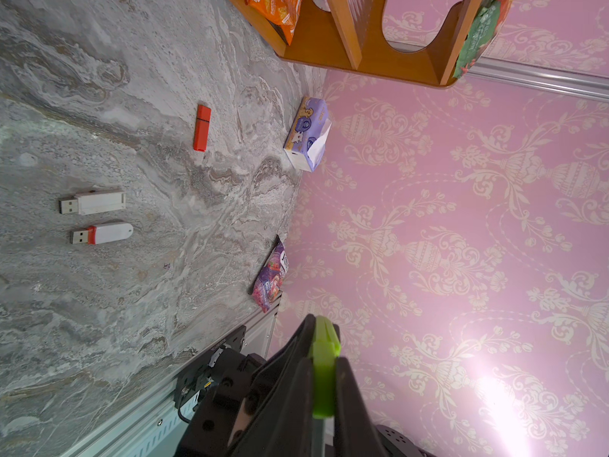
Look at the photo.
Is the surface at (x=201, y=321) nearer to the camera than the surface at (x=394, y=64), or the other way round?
the surface at (x=394, y=64)
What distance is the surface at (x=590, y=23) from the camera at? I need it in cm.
40.7 cm
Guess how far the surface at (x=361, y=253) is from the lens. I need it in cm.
76.1 cm
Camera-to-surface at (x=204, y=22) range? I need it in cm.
31.7 cm
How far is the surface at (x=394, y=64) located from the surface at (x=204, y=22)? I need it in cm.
26.7 cm
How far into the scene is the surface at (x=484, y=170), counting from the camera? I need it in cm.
63.3 cm
